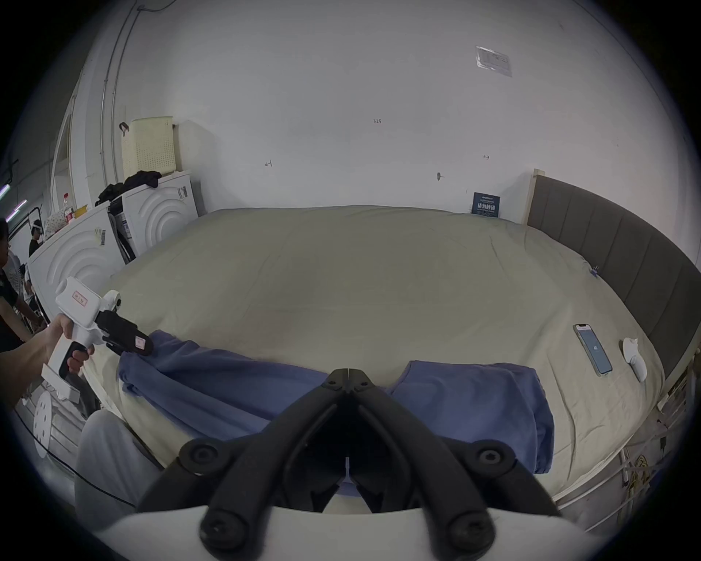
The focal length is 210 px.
(1) Pixel (417, 110) is how far from the camera? Answer in inches. A rough figure will do. Digits only.
Solution: 31
(2) Pixel (445, 359) is how far from the camera? Answer in inches. A rough figure will do. Digits only.
Solution: 11
(3) Pixel (256, 311) is how far from the camera? Answer in inches. A rough figure will do. Digits only.
Solution: 14
(4) Pixel (179, 241) is how far from the camera? Answer in inches. A rough figure will do. Digits only.
Solution: 29
(5) Pixel (332, 172) is how far from the camera? Answer in inches. A rough figure will do. Digits only.
Solution: 41
(6) Pixel (504, 288) is how far from the camera? Answer in inches. A rough figure will do. Digits only.
Solution: 16
(7) How long would a straight line from pixel (179, 241) to pixel (256, 311) be? Answer in inches. A rough figure will do. Digits only.
Solution: 29
(8) Estimate the camera's range to pixel (470, 137). Answer in inches. A rough figure will do. Digits only.
Solution: 32
